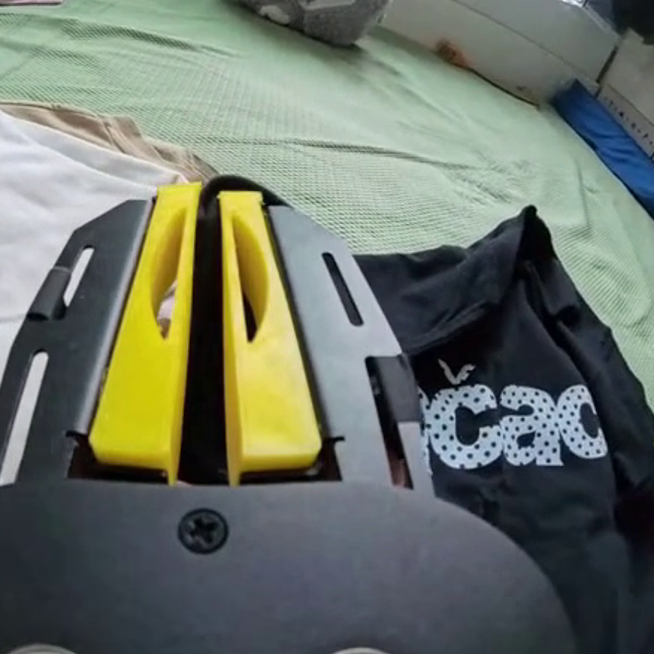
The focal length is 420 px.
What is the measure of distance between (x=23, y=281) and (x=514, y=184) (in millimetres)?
833

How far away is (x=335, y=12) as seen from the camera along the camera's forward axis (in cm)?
85.1

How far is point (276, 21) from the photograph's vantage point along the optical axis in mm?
881

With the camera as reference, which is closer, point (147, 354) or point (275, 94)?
point (147, 354)

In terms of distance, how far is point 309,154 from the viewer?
51.4 cm

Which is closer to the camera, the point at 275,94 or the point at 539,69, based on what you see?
the point at 275,94

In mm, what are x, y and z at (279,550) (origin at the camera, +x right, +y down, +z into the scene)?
(-5, 31, 55)

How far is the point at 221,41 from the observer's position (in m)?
0.670

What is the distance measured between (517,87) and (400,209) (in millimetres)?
1353

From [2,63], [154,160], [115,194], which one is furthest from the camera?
[2,63]

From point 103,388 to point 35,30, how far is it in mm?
757

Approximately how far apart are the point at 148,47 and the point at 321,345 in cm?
71.9

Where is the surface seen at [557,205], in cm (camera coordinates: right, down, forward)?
(48.1, -21.2, 78.9)

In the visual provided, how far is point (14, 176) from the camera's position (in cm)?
19.0

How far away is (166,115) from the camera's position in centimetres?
44.5

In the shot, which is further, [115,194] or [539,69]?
[539,69]

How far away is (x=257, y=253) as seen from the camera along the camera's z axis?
0.097m

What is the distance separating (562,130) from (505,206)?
902 millimetres

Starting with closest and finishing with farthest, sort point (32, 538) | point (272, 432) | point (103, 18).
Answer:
point (32, 538) → point (272, 432) → point (103, 18)

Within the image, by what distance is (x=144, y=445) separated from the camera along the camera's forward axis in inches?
2.51

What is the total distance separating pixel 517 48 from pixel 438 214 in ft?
4.282

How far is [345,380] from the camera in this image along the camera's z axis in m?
0.080

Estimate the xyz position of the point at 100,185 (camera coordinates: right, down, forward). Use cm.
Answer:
(-15.1, -9.2, 24.2)
